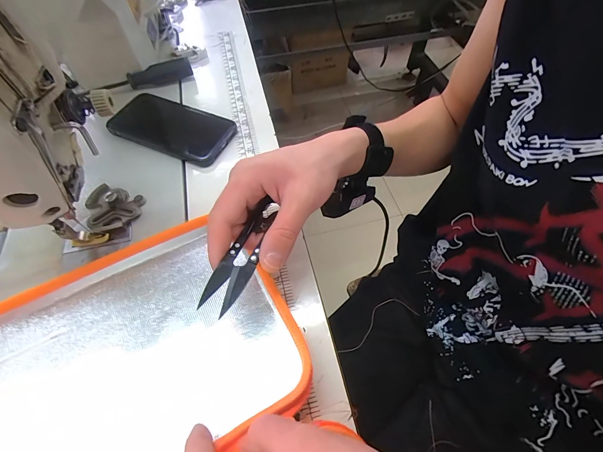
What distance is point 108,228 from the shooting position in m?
0.304

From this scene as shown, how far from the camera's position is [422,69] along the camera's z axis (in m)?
1.549

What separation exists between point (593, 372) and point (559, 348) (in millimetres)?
28

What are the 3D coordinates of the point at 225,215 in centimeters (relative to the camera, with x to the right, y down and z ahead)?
(-5.4, -0.8, 21.7)

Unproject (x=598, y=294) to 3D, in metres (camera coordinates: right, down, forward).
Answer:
(0.206, 0.048, 0.211)

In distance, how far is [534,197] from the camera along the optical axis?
210 millimetres

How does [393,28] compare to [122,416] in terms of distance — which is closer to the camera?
[122,416]

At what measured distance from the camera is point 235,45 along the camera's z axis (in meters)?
0.512

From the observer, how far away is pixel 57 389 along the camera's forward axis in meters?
0.250

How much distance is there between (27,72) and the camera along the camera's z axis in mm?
189

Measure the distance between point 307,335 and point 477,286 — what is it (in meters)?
0.216

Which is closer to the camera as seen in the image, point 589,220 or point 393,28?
point 589,220

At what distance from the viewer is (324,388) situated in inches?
9.28

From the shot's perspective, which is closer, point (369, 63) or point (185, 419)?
point (185, 419)

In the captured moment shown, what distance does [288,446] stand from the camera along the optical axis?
0.146 m

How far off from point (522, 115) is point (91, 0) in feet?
1.417

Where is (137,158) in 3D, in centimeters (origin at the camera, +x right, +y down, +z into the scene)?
(-19.6, -8.1, 36.4)

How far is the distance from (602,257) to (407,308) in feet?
0.830

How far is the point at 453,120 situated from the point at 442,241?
0.464ft

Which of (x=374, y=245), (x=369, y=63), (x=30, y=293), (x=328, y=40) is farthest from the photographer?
(x=369, y=63)

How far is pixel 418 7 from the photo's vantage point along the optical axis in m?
1.236

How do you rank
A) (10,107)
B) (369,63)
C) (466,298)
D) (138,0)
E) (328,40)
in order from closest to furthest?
1. (10,107)
2. (466,298)
3. (138,0)
4. (328,40)
5. (369,63)

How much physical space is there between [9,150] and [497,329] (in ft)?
1.454
